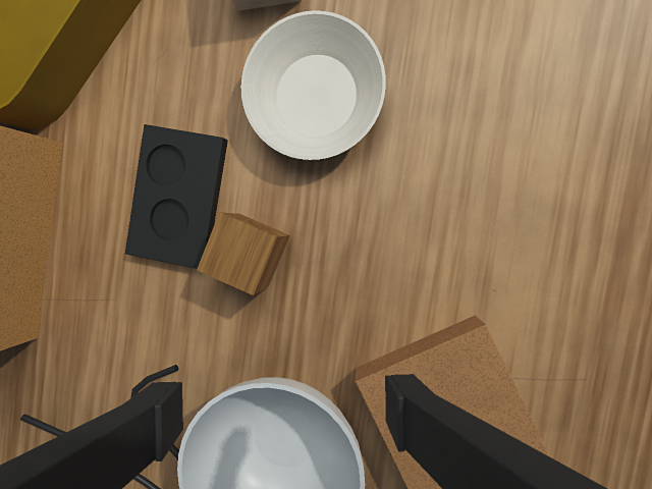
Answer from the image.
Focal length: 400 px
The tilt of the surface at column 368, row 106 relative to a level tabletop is 49 deg.
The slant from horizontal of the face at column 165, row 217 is 0 deg.
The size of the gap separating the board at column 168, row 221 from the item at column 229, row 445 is 86 mm.
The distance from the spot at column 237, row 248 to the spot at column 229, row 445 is 153 mm.
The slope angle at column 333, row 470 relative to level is 47 deg.
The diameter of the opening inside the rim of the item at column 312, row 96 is 92 mm.
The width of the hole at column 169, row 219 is 31 mm.
